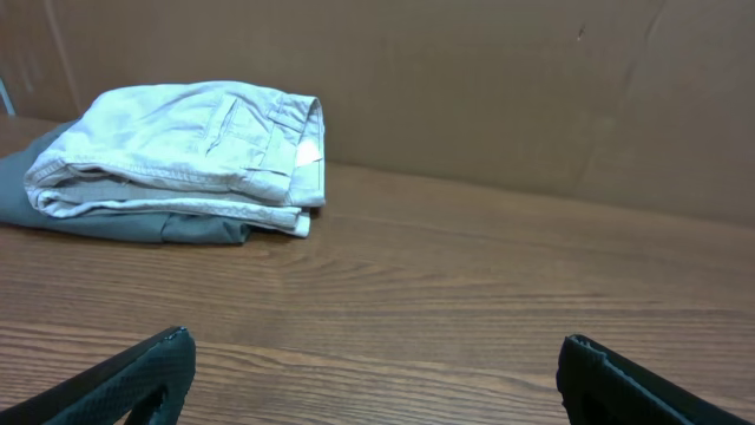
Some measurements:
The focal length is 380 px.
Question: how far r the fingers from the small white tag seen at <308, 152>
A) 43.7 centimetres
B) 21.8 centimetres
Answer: A

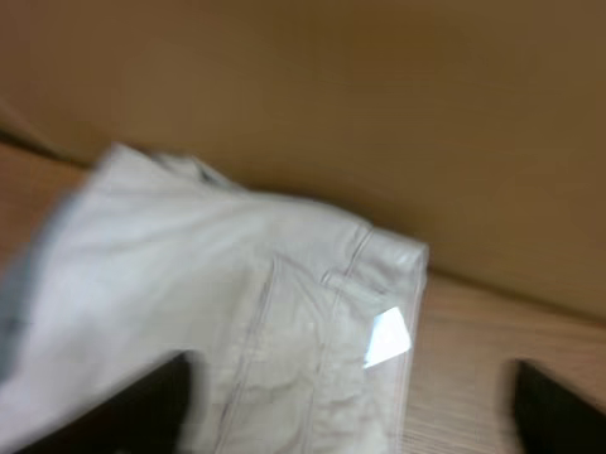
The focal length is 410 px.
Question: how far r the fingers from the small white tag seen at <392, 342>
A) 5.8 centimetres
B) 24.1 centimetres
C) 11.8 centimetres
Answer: B

